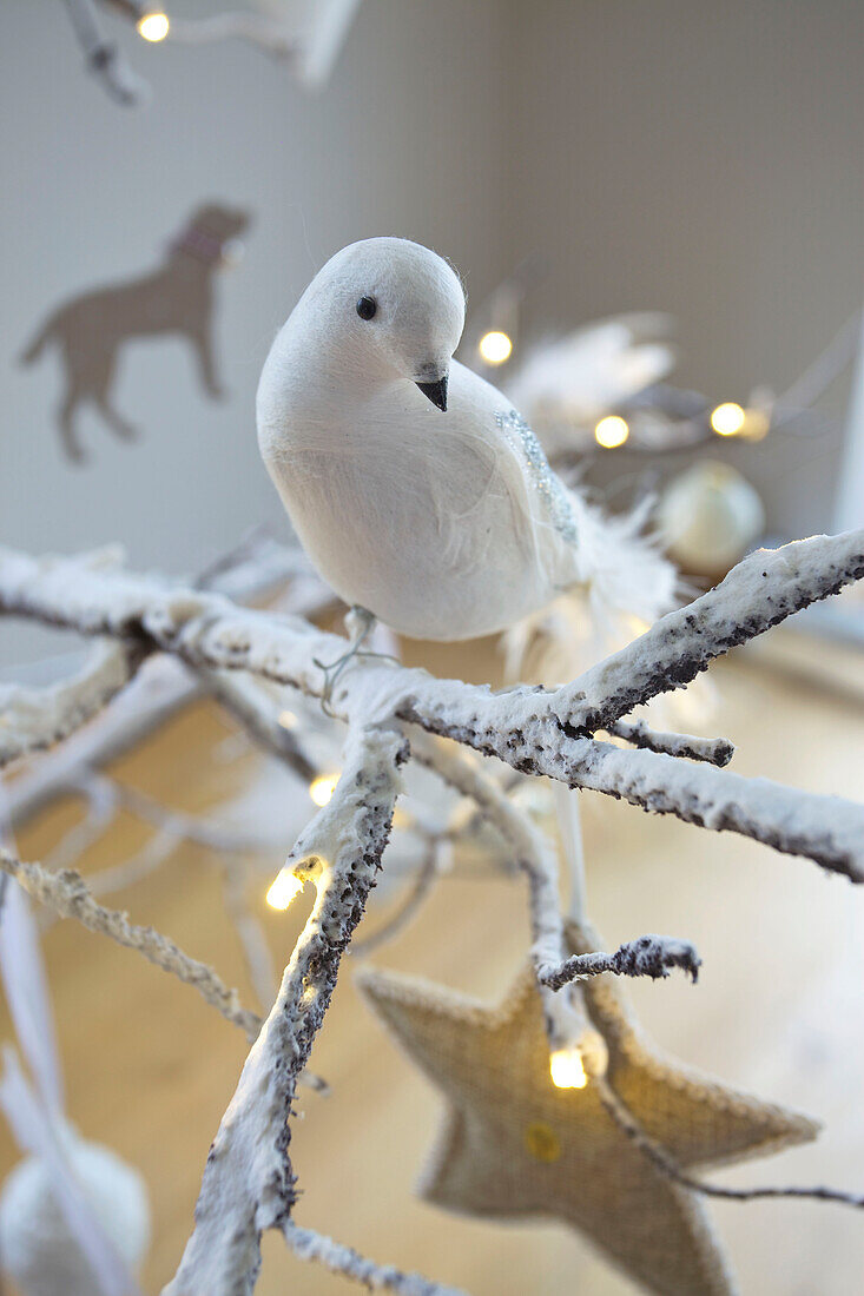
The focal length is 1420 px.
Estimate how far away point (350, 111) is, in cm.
85.8
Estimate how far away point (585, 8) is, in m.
0.937
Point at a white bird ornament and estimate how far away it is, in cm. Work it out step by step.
Pixel: (428, 464)
Opposite edges: (296, 309), (646, 620)
Size in the image = sqrt((646 - 296)**2 + (620 - 309)**2) = 468 px
True size ~ 8.2 cm
Distance from the camera = focal length * true size / size in the image = 1420 * 8.2 / 468 = 24.9 cm
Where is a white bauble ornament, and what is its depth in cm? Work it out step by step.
Pixel: (710, 517)
Opposite edges: (694, 574), (725, 464)
Size in the image = sqrt((725 - 694)**2 + (574 - 464)**2) = 114 px
True size ~ 5.9 cm
Distance from the camera = focal length * true size / size in the image = 1420 * 5.9 / 114 = 73.5 cm
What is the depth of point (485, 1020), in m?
0.302
